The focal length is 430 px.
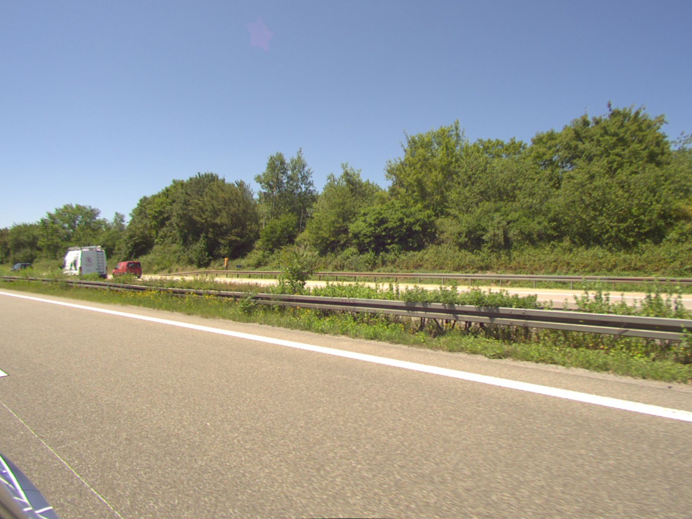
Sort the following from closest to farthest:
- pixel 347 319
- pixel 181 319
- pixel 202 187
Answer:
1. pixel 347 319
2. pixel 181 319
3. pixel 202 187

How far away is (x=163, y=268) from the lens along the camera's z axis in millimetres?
62280

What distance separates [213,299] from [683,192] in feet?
94.7

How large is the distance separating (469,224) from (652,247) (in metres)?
11.8

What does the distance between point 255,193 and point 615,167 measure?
40.9m

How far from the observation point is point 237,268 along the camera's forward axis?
45.1 metres

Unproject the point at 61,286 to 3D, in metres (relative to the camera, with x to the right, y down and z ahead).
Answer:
(-15.43, 1.42, 23.57)

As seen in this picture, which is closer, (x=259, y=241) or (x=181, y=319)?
(x=181, y=319)

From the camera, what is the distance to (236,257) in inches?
2126

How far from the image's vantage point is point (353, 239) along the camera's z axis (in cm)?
4161

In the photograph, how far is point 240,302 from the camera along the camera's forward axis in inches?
455

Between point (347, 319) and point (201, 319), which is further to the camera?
point (201, 319)

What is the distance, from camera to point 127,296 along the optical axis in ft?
56.7

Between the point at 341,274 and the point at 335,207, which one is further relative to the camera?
the point at 335,207

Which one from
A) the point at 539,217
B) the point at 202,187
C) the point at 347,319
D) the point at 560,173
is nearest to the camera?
the point at 347,319

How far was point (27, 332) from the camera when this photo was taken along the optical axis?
380 inches

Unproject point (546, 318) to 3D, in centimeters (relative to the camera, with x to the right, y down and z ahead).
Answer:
(333, 95, 713)

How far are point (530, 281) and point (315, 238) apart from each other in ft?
75.7

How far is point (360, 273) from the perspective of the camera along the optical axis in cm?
3847

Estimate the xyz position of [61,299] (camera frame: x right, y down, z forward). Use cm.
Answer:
(-1277, 173, 1949)

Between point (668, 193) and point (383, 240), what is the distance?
20514mm

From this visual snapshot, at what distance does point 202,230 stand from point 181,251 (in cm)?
530

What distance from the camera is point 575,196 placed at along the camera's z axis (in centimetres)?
2928
